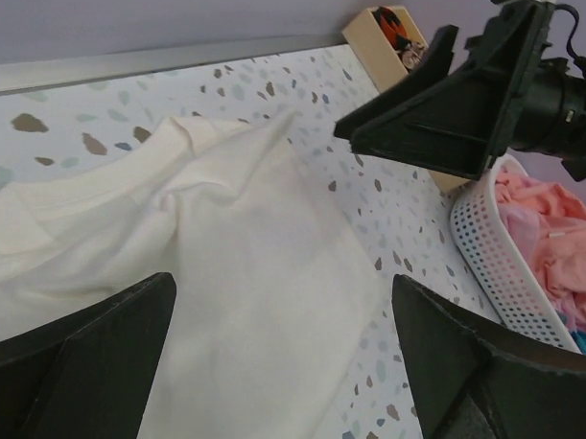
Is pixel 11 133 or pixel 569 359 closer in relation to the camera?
pixel 569 359

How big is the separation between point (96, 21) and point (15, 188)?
0.142 m

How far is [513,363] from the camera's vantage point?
0.065 m

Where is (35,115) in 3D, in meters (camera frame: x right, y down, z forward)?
(-0.181, -0.073, 0.264)

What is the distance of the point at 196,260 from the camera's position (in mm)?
298

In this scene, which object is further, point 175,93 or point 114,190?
point 175,93

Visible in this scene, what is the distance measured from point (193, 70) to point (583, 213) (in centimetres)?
64.7

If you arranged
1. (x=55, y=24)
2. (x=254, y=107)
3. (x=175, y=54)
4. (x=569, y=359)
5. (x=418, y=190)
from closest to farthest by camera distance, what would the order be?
(x=569, y=359), (x=55, y=24), (x=175, y=54), (x=254, y=107), (x=418, y=190)

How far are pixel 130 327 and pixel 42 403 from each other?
0.122ft

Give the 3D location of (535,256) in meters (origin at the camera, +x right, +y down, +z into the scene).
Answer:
(0.375, 0.057, 0.563)

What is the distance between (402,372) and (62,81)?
417 millimetres

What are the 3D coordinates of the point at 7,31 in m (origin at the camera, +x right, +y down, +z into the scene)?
(-0.189, -0.125, 0.250)

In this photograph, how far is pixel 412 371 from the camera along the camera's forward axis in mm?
119

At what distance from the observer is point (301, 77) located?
48.1 centimetres

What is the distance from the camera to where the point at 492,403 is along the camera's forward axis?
71 mm

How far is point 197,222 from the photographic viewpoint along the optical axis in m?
0.277

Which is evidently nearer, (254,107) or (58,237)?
(58,237)

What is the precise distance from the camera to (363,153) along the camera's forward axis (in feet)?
0.766

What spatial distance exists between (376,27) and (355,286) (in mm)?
401

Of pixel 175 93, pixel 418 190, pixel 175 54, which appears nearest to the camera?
pixel 175 93

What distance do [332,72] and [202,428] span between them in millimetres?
465

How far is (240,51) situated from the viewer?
1.428 ft

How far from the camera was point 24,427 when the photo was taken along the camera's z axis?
68mm
